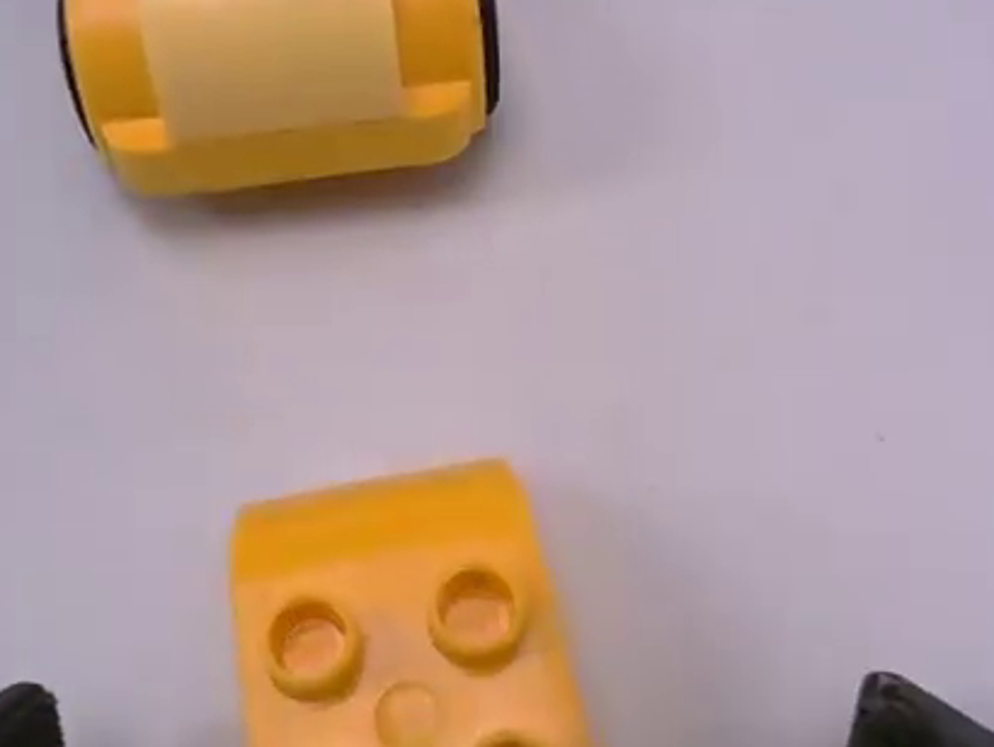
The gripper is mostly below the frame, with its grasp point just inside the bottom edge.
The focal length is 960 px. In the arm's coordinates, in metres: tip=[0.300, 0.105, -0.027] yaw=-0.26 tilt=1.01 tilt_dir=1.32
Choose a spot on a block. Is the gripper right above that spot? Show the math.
Block: pixel (425, 723)
Going straight down, the gripper lands at: (453, 733)
Gap right in the image ≈ -0.003 m
Gap up in the image ≈ -0.002 m
Image right, in the arm's axes = (cos(yaw), sin(yaw)) = (cos(-0.26), sin(-0.26)) = (0.966, -0.257)
Image up, in the arm's axes = (-sin(yaw), cos(yaw)) = (0.257, 0.966)
Move = gap right × image right + gap up × image up = -0.003 × (0.966, -0.257) + (-0.002) × (0.257, 0.966) = (-0.003, -0.001) m
New position = tip + move = (0.300, 0.105) + (-0.003, -0.001) = (0.297, 0.104) m
Length of the move = √((-0.003)² + (-0.001)²) = 0.003 m
Lined up (within 0.02 m)? 0.003 < 0.02, so yes
